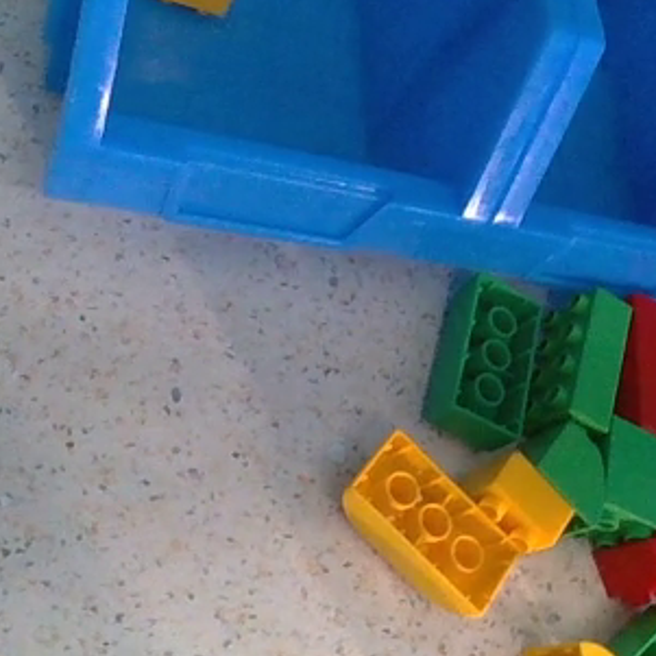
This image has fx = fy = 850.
In real life, the bigger of the green lego located at (484, 356) and the yellow brick located at (519, 497) is the green lego.
In image terms, the vertical direction the yellow brick located at (519, 497) must move to reach the green lego located at (484, 356) is up.
In order to be centred horizontally, the yellow brick located at (519, 497) would have to be shifted to the left.
